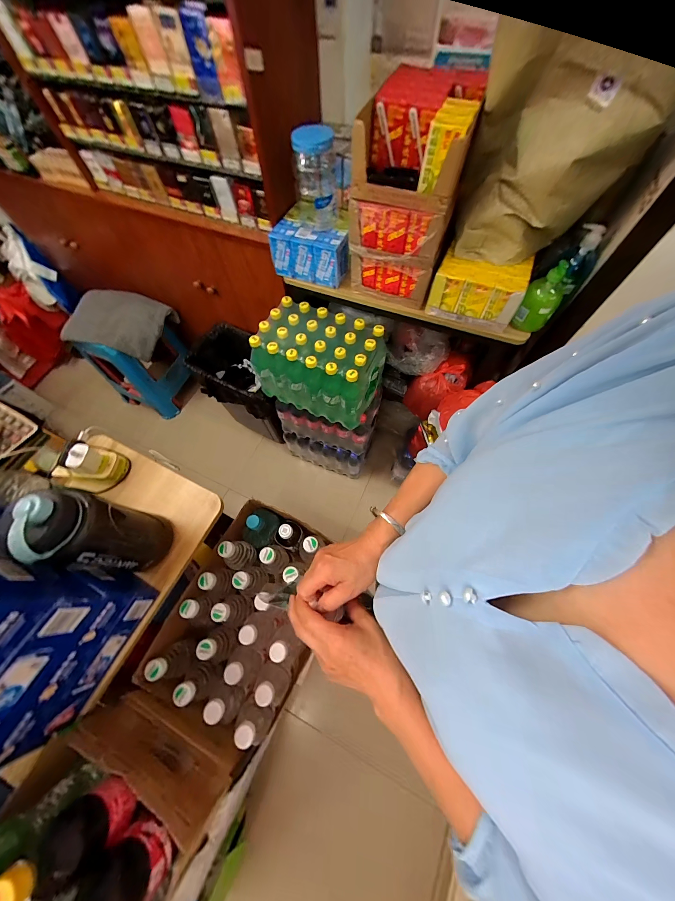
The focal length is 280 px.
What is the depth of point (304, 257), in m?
0.744
